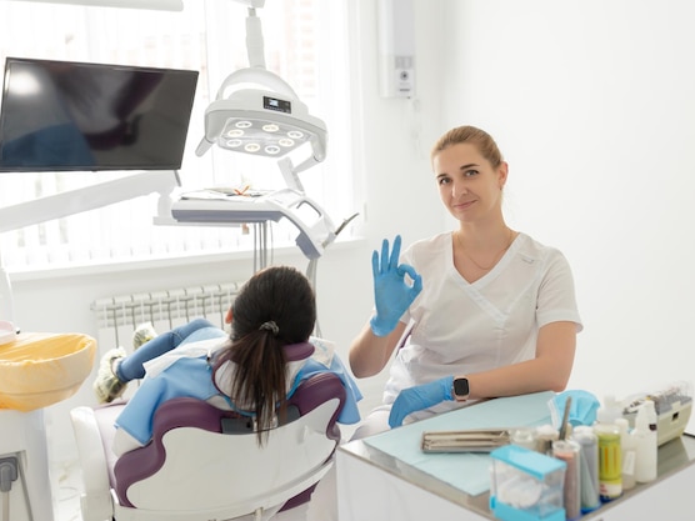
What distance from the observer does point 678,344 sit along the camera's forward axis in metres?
2.47

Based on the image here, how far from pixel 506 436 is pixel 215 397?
2.08 ft

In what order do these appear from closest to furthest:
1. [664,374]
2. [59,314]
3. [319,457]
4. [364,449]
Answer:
1. [364,449]
2. [319,457]
3. [664,374]
4. [59,314]

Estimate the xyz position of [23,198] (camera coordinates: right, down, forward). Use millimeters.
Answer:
(-1336, -258, 3119)

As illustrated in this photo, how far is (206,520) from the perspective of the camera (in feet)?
5.40

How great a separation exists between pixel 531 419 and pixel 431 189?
8.30 ft

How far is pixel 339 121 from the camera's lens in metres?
3.68

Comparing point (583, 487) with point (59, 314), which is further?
point (59, 314)

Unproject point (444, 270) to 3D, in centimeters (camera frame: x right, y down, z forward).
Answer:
(25, 3, 192)

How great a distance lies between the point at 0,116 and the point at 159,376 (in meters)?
0.74

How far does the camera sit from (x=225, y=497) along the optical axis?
63.3 inches

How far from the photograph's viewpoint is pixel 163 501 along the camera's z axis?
159cm

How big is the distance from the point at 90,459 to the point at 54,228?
1722 mm

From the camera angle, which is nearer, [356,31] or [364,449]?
[364,449]

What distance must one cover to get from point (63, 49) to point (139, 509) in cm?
220

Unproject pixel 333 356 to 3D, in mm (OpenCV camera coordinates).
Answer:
(-34, 226, 1764)

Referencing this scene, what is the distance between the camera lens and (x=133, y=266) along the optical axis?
320 cm

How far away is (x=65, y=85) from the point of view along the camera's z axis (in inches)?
73.1

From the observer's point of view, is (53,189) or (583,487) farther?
(53,189)

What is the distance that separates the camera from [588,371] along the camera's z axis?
2.89 m

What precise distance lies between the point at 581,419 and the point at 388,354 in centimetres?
71

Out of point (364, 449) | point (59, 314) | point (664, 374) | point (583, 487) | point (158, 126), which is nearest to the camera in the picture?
point (583, 487)

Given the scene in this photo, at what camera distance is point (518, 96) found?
3.18 metres
